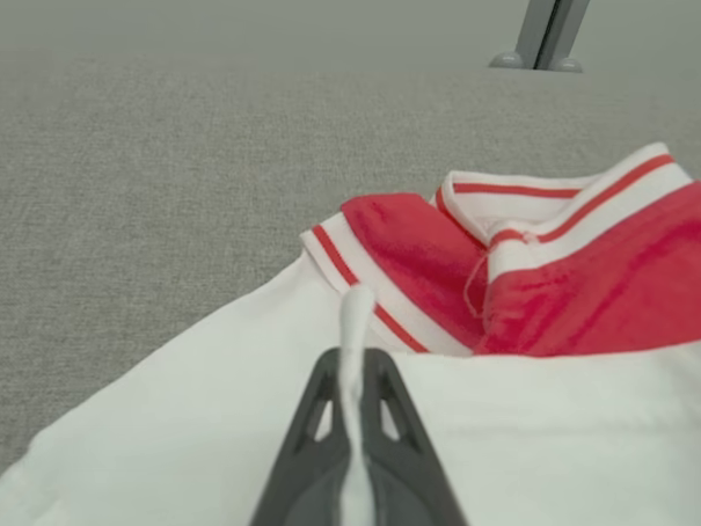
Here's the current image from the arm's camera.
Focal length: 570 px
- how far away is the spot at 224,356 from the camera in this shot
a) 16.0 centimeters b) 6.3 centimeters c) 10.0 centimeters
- a
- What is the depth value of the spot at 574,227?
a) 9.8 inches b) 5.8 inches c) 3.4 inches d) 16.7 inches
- b
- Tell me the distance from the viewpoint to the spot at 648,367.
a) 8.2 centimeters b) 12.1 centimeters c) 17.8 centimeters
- b
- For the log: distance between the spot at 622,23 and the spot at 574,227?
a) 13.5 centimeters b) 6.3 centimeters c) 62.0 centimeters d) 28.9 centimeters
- c
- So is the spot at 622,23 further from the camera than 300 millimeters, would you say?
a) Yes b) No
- a
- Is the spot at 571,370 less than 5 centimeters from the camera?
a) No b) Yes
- a
